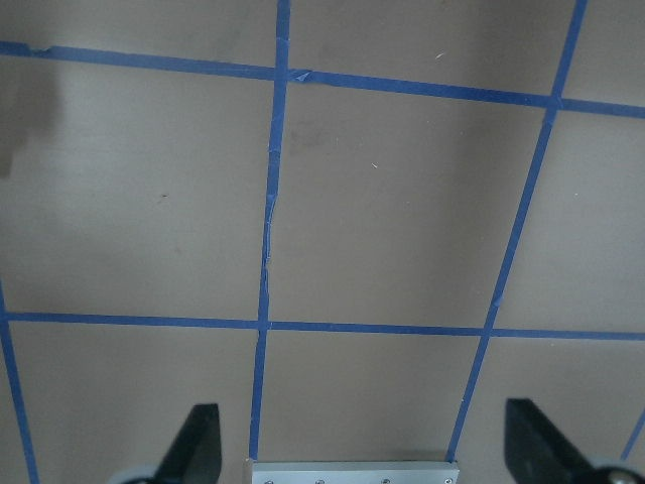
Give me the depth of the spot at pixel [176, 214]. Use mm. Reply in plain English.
The depth is 411mm.
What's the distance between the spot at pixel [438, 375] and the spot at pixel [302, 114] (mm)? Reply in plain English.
Estimated: 317mm.
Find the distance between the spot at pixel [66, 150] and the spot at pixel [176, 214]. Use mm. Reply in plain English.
Around 100mm.
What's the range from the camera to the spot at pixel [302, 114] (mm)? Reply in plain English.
It's about 387mm away.
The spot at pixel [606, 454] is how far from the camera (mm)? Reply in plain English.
Depth: 595mm.
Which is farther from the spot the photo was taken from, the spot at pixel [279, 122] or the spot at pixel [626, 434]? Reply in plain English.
The spot at pixel [626, 434] is more distant.
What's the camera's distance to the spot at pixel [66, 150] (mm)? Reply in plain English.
The camera is 380mm from the spot at pixel [66, 150].
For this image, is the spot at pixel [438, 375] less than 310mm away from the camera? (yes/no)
No.
